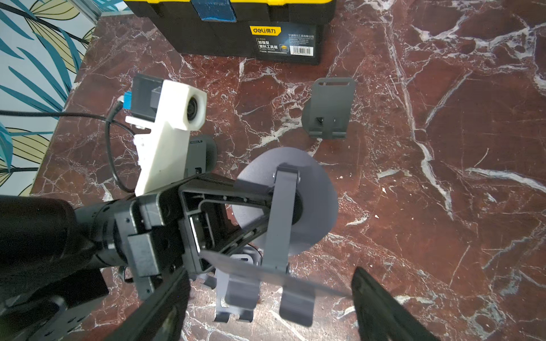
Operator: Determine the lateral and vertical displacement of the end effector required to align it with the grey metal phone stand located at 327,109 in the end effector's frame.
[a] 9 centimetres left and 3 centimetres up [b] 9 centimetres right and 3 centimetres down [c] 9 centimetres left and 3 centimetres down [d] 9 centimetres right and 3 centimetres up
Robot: d
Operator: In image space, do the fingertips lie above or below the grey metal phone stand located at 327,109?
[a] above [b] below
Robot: b
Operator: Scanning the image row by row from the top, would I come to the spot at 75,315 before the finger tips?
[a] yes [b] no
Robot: b
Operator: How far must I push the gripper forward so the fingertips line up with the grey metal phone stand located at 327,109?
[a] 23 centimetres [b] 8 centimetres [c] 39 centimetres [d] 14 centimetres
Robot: a
